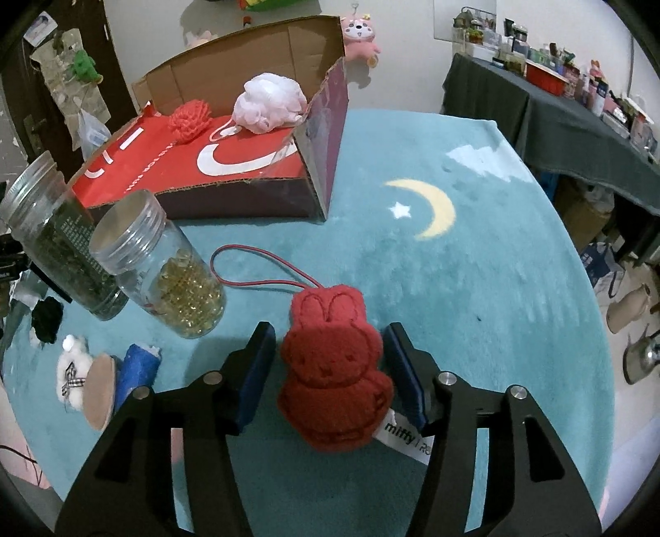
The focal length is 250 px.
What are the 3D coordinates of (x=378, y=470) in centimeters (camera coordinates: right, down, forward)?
(2.2, 8.9, 8.1)

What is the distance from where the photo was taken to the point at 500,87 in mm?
445

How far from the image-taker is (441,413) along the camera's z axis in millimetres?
64

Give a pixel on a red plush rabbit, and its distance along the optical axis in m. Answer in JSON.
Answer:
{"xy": [332, 372], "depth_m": 0.090}

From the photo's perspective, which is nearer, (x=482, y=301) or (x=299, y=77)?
(x=482, y=301)

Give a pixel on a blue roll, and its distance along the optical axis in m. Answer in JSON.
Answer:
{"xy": [136, 372], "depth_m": 0.102}

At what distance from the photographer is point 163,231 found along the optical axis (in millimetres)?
92

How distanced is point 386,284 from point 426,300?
0.024 meters

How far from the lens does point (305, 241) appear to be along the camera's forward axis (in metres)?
0.164

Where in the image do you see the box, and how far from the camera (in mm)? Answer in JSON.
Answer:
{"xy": [322, 165], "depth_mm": 158}

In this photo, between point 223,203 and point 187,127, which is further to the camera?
point 187,127

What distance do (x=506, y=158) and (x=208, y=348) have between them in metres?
0.313

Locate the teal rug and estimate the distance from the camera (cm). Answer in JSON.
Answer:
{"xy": [474, 289], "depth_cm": 12.9}

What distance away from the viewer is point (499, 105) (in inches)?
18.75

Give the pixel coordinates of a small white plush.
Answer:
(74, 372)

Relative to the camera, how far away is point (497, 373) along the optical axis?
99 mm

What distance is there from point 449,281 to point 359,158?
144 mm

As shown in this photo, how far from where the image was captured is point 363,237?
0.529 ft

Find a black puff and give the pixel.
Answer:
(45,318)

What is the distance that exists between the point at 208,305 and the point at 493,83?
0.842m

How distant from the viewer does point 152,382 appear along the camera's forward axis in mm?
109

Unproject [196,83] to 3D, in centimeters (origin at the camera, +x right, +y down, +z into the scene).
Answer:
(-21.5, -29.4, 29.7)
